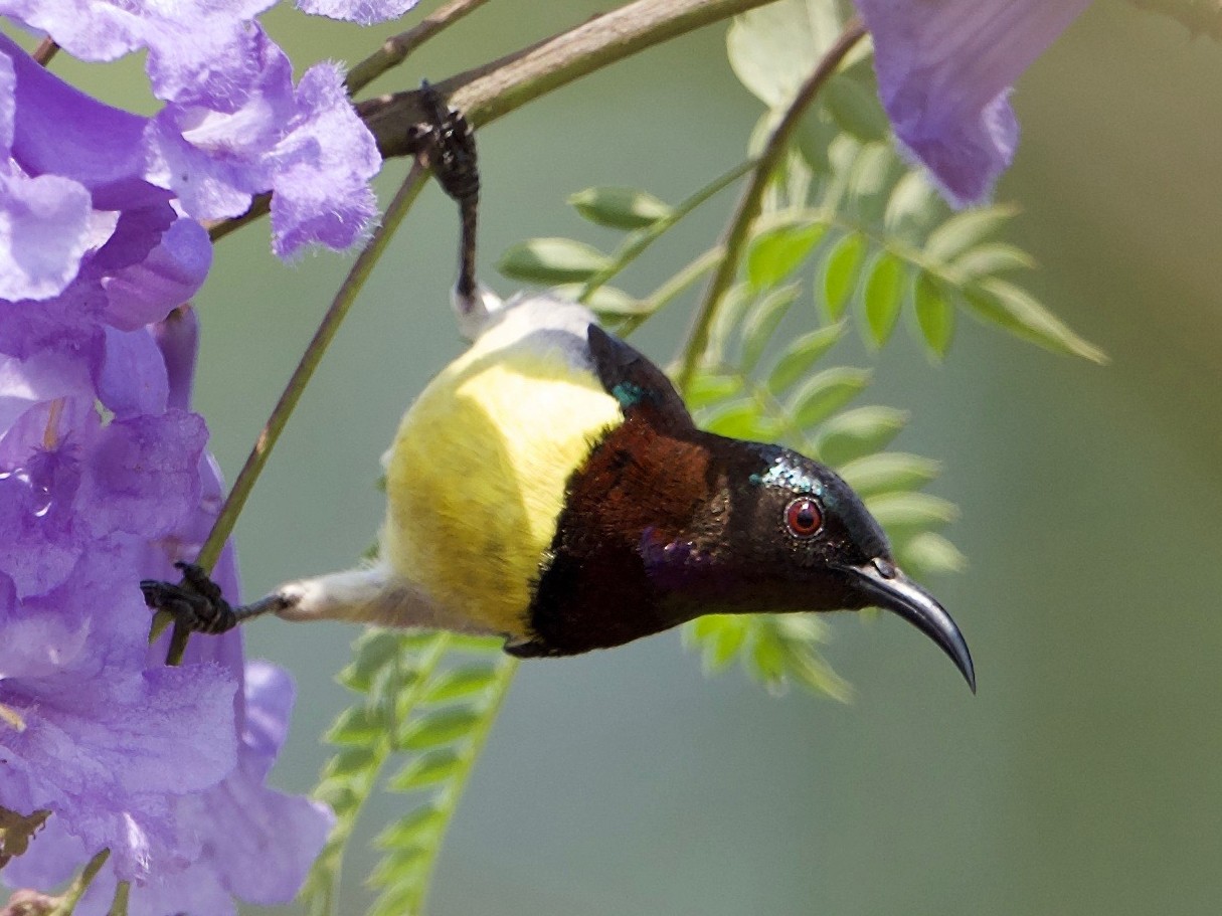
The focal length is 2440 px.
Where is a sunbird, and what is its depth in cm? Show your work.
Location: (581, 500)
Edge pixels: (142, 585), (948, 615)
Span in pixels = √((948 - 142)² + (615 - 585)²) = 807 px
Actual span ≈ 8.3 cm
Depth = focal length × actual span / span in pixels = 2440 × 8.3 / 807 = 25.1 cm
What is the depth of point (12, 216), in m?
0.153
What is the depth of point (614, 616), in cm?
25.1
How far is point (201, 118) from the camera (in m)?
0.161
